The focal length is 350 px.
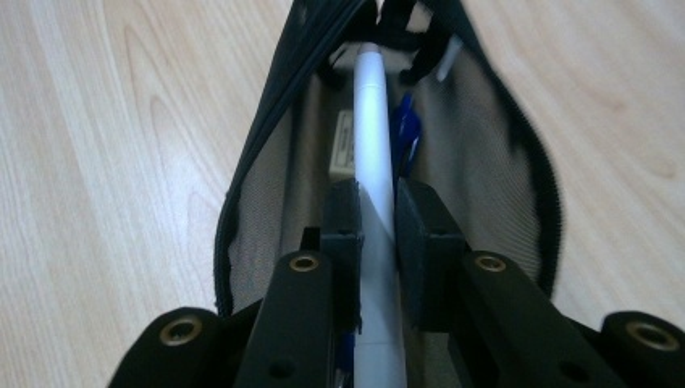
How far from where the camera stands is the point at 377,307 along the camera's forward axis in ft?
0.28

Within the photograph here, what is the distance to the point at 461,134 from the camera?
0.18 m

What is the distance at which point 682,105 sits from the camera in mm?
189

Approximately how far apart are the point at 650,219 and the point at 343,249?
18.1 cm

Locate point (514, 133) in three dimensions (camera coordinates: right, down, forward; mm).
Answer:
(54, -19, 110)

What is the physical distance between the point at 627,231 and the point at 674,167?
4.6 centimetres

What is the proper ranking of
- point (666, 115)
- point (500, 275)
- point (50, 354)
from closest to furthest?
point (500, 275), point (50, 354), point (666, 115)

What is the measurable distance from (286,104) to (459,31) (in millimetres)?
65

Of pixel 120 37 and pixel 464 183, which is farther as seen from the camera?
pixel 120 37

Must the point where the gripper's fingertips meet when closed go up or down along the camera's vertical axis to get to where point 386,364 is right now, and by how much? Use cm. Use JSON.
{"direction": "down", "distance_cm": 3.3}

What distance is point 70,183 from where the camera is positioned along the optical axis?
0.17m

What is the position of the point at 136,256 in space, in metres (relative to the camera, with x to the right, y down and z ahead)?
(-0.097, 0.030, 0.165)

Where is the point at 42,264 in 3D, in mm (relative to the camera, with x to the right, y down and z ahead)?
(-141, 33, 164)

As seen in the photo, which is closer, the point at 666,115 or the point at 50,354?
the point at 50,354

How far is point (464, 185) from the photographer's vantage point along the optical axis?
0.18 m

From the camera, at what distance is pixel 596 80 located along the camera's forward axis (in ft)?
0.63

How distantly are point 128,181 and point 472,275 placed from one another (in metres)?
0.17

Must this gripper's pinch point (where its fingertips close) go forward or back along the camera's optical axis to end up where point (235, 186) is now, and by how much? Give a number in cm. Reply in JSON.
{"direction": "back", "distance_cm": 2.0}

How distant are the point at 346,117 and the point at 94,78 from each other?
14.1 centimetres

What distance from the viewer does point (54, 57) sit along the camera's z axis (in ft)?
0.64

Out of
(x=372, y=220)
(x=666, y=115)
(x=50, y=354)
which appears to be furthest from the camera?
(x=666, y=115)

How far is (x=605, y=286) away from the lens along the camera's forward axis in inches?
6.45

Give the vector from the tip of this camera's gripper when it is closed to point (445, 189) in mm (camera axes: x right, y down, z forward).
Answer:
(43, -8, 63)

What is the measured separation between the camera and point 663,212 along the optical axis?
174 mm

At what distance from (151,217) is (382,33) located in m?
0.14

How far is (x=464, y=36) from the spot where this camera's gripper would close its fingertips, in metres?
0.07

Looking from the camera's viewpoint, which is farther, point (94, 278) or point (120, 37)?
point (120, 37)
